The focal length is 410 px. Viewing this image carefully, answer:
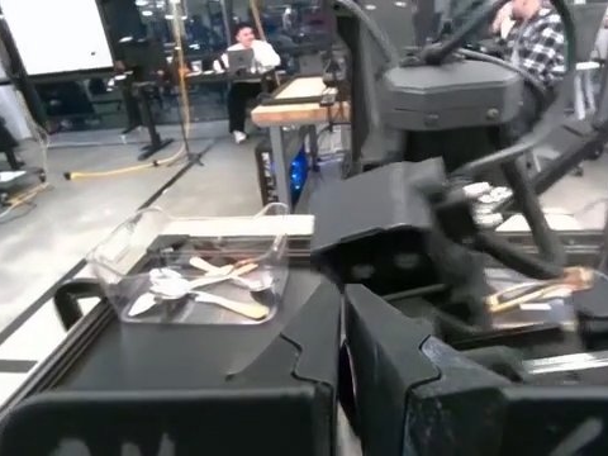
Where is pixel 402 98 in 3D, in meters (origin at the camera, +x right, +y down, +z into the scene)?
(0.046, -0.061, 0.194)

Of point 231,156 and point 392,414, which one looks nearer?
point 392,414

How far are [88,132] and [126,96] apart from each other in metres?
0.745

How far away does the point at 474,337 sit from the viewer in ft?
0.510

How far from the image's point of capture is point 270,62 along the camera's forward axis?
3.571 metres

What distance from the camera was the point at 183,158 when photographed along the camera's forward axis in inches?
159.66

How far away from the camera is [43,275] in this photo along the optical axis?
7.831ft

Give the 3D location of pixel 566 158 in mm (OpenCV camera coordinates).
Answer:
(339, -89, 525)

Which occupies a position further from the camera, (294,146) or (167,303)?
(294,146)

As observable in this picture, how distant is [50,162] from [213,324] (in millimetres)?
4777

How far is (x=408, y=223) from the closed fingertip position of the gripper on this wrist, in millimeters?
46

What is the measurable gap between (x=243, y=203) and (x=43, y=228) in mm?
1490

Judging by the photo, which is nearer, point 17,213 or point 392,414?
point 392,414

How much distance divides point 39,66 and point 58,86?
1.204 ft

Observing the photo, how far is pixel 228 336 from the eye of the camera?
51.8 cm

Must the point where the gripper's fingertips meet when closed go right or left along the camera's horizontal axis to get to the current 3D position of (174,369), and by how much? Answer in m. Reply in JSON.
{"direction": "left", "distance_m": 0.161}

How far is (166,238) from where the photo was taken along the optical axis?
0.729m

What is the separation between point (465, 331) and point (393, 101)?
4.38 inches

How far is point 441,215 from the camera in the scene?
153 mm

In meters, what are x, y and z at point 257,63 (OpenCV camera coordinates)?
(-0.404, -1.436, 3.602)

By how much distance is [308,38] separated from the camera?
4.128 metres

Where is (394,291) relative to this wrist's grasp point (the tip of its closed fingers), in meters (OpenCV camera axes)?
(0.027, 0.006, 0.059)

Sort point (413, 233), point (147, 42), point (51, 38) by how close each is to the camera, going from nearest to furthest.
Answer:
point (413, 233)
point (147, 42)
point (51, 38)

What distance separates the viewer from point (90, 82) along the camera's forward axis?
465.9cm

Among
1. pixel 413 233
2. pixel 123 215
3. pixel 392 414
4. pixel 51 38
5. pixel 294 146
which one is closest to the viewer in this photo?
pixel 392 414

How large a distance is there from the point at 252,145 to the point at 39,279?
2.461m

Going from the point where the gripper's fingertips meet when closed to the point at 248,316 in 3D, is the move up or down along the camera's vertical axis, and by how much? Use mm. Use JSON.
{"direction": "down", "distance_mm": 96}
